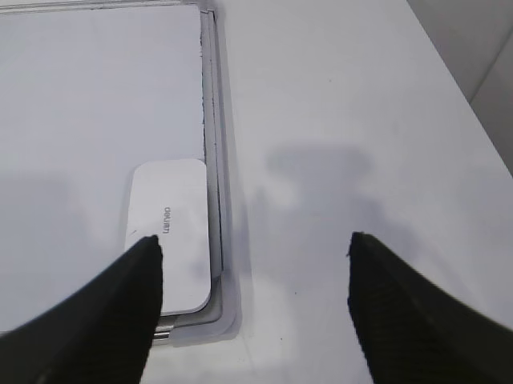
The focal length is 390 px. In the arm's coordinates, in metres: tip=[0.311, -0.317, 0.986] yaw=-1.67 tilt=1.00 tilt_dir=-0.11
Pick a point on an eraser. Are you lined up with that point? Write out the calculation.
Eraser: at (172, 233)
Where the gripper would land if lowered vertically: (245, 356)
Offset right in the image ≈ -0.053 m
Offset up in the image ≈ 0.077 m
Image right, in the arm's axes = (cos(yaw), sin(yaw)) = (cos(-1.67), sin(-1.67)) = (-0.099, -0.995)
Image up, in the arm's axes = (-sin(yaw), cos(yaw)) = (0.995, -0.099)
Move = offset right * image right + offset up * image up = -0.053 * (-0.099, -0.995) + 0.077 * (0.995, -0.099) = (0.082, 0.045) m
Target = tip + move = (0.311, -0.317) + (0.082, 0.045) = (0.393, -0.272) m
Distance to move = sqrt(0.082^2 + 0.045^2) = 0.094 m
Lined up (within 0.02 m)? 0.094 >= 0.02, so no
